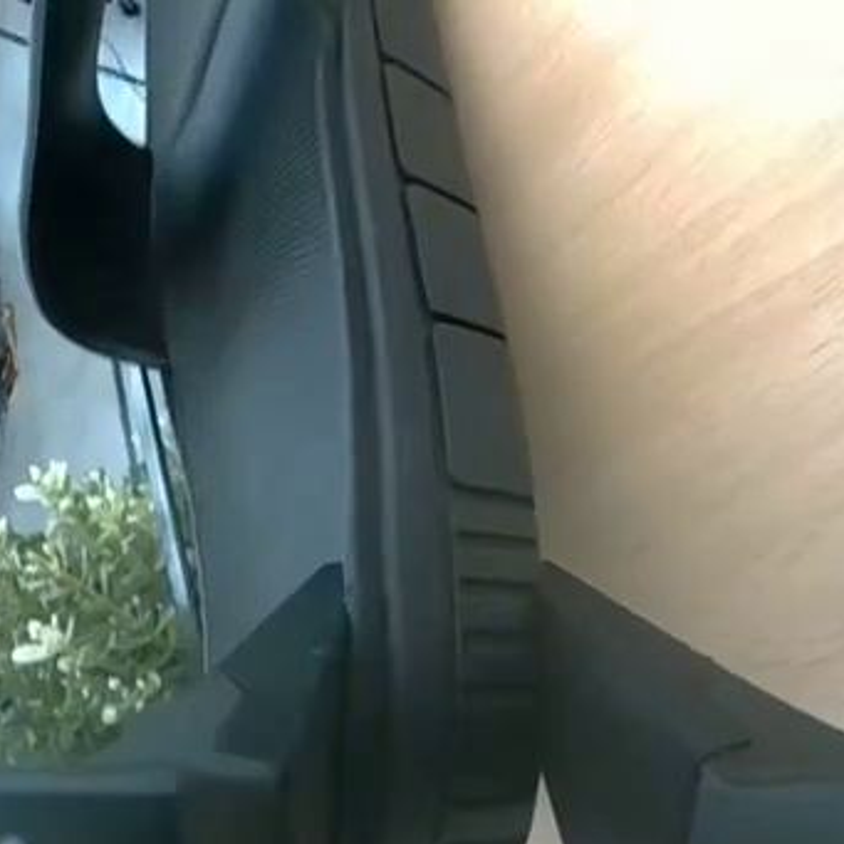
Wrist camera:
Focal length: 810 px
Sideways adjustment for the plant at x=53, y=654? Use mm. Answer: left by 98 millimetres
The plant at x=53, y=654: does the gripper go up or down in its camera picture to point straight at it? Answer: down
